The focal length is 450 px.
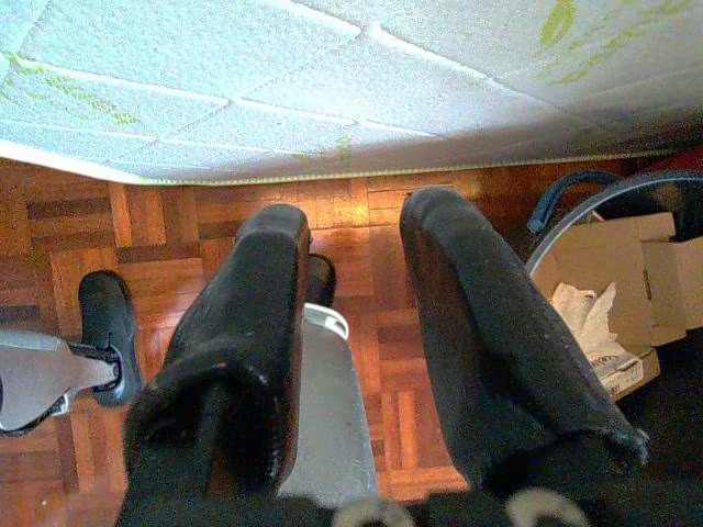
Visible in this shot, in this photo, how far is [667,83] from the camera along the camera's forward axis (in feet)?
1.112

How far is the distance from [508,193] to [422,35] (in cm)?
48.0

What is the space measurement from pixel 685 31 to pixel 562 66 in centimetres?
6.2

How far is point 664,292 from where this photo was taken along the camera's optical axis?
46.9 centimetres

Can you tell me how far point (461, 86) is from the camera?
29.9 cm

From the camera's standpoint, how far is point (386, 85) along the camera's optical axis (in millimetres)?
285

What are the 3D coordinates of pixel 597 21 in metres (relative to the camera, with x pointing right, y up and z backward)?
(0.124, 0.120, -0.224)

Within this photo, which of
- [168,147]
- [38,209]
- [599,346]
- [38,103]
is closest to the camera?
[38,103]

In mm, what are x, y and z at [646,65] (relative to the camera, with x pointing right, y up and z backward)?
(195, 129, -292)

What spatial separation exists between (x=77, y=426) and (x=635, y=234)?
0.809m

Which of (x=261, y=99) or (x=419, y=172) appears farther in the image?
(x=419, y=172)

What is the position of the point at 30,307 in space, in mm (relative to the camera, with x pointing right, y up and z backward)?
(-484, -72, -669)

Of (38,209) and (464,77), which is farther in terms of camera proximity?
(38,209)

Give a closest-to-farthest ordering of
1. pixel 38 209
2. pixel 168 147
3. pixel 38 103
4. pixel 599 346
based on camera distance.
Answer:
pixel 38 103 → pixel 168 147 → pixel 599 346 → pixel 38 209

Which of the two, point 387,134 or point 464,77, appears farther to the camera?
point 387,134

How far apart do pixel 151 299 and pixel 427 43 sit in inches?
22.75

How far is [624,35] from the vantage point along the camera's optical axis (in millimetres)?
242

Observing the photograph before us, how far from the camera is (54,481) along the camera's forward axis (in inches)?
27.57

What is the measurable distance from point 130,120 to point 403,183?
41.9 centimetres

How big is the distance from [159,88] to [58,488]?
728mm

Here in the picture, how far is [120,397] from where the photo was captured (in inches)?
25.57

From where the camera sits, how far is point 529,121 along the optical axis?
412 millimetres

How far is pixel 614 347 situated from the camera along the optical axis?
512mm
